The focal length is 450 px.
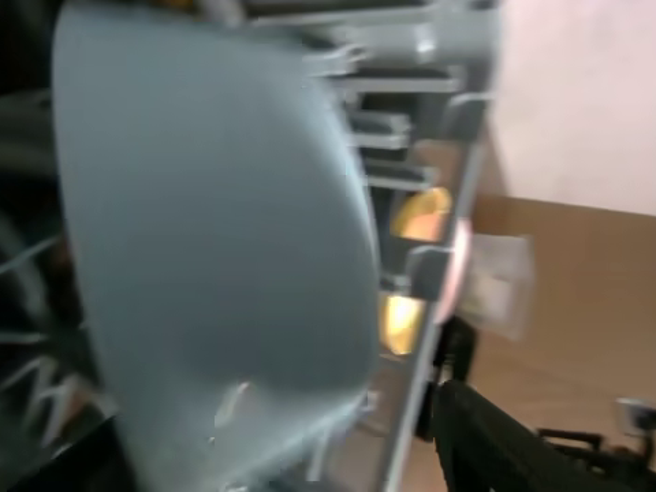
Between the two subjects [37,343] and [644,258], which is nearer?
[37,343]

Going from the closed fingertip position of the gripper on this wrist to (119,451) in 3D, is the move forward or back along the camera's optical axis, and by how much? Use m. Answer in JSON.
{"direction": "back", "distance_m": 0.030}

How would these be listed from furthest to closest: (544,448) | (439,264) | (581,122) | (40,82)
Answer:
(581,122) → (439,264) → (40,82) → (544,448)

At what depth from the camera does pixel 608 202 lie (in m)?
1.024

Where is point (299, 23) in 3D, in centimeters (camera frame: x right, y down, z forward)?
(-1.5, -11.8, 23.5)

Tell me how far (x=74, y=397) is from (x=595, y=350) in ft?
3.689

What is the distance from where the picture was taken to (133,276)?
0.067 m

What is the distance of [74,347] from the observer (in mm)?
154

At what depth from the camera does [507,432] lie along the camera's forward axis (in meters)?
0.070

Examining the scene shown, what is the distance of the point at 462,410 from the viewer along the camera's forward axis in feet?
0.272

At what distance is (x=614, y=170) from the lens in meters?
0.843

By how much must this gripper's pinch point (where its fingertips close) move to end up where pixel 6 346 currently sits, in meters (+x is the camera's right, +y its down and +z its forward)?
(-0.098, -0.002, 0.042)

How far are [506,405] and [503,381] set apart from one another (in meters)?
0.054

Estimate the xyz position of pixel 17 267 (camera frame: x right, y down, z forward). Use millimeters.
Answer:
(-97, 7, 132)

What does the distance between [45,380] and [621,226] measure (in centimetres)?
119.1

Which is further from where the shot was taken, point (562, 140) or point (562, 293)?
point (562, 293)

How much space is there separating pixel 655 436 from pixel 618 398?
0.525 metres

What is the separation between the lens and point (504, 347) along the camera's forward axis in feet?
3.640

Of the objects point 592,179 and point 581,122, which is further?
point 592,179

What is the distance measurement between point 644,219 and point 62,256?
120.0cm

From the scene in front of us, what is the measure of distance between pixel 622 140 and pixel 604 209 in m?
0.401

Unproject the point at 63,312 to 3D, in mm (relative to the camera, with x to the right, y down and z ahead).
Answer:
(-92, 23, 149)

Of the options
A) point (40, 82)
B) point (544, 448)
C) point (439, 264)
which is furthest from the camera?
point (439, 264)

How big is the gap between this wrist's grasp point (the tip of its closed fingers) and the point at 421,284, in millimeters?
179

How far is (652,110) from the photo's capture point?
62.2cm

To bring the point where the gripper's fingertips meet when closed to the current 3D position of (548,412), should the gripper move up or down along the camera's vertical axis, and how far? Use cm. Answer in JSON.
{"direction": "down", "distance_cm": 34.8}

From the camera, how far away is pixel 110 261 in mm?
65
